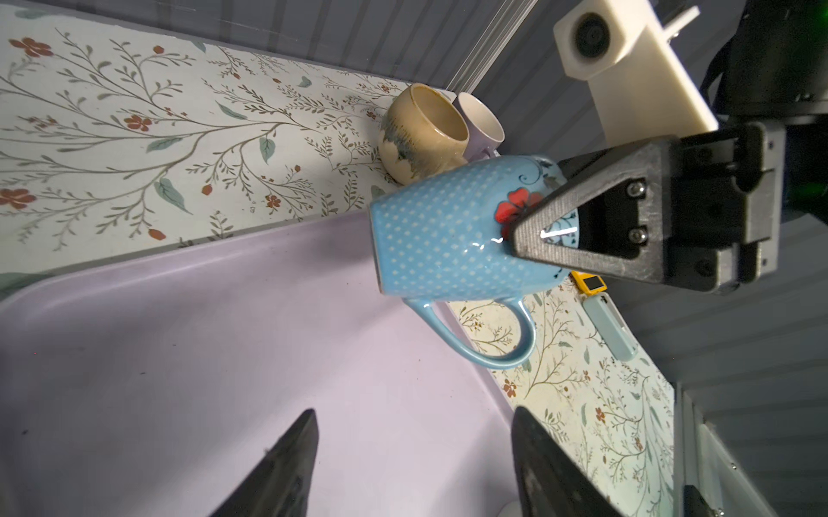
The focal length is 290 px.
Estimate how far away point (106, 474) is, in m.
0.135
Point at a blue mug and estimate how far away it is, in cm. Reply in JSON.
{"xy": [444, 257], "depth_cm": 14.7}
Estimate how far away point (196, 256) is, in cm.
19.4
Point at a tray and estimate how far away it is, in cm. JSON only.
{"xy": [168, 358], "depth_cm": 16.6}
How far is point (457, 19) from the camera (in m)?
0.526
